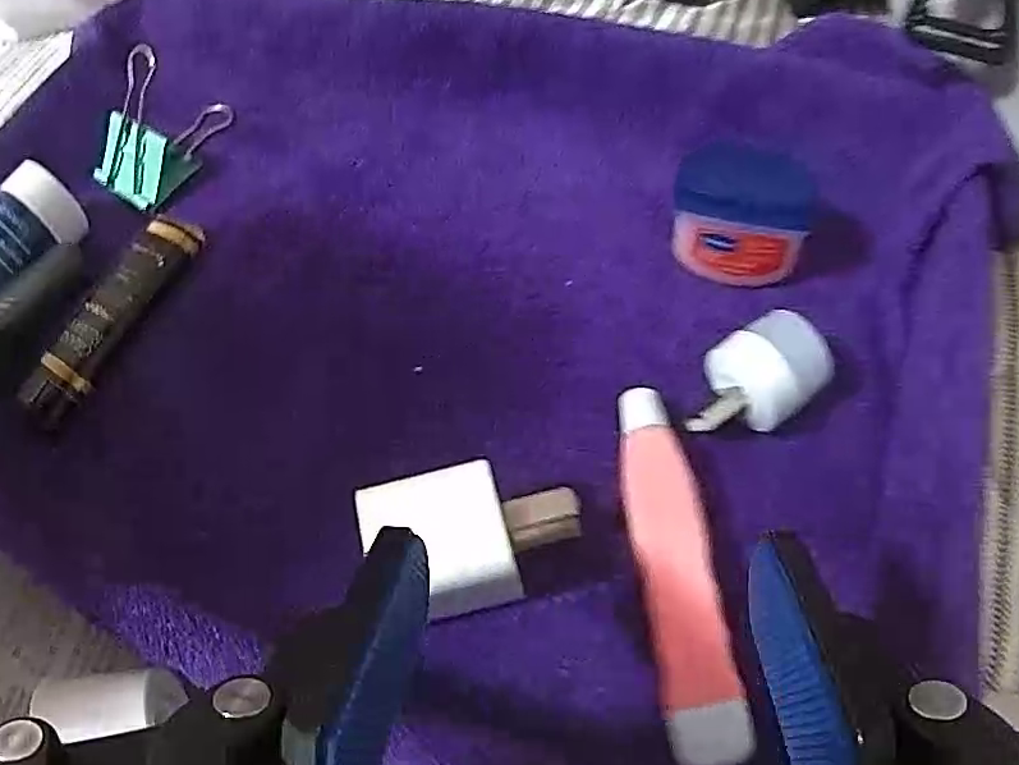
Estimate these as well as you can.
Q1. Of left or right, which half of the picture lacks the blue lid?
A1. left

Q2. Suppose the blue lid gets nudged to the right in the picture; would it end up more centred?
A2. no

